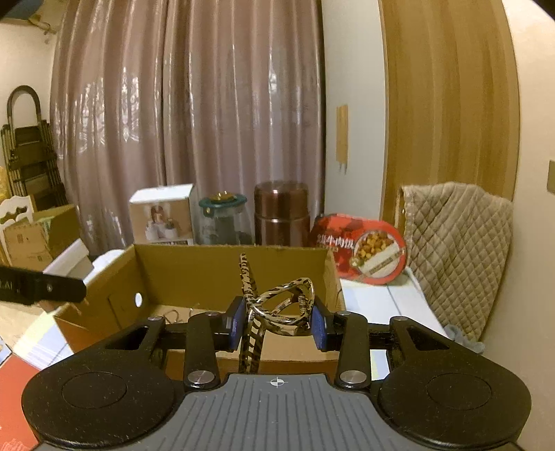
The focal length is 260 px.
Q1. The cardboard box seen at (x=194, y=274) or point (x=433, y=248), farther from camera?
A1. point (x=433, y=248)

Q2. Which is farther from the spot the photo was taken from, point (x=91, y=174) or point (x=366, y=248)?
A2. point (x=91, y=174)

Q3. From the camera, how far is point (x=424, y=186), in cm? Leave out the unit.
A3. 53.3

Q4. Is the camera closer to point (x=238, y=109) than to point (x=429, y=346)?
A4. no

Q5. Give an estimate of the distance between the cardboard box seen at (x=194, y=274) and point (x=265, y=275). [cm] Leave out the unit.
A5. 11.9

